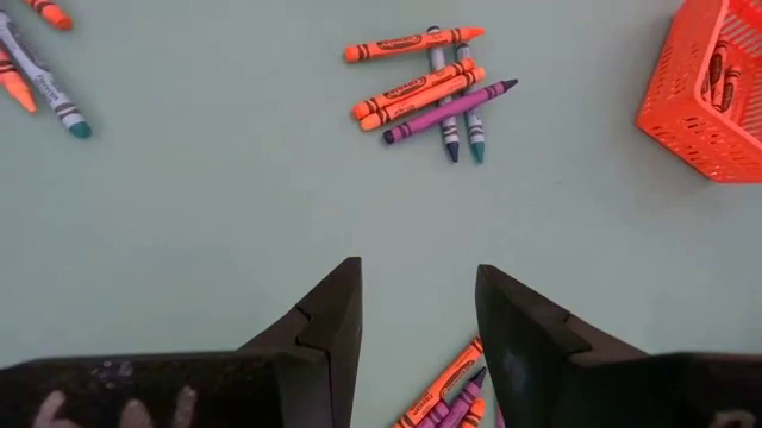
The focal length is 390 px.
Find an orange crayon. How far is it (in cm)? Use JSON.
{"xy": [411, 105], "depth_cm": 23.5}
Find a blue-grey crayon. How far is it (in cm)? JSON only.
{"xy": [450, 140], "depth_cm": 24.3}
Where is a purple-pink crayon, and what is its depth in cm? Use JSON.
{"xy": [458, 409], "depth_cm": 21.8}
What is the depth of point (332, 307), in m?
0.075
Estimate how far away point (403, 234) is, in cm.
23.3
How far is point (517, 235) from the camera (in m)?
0.253
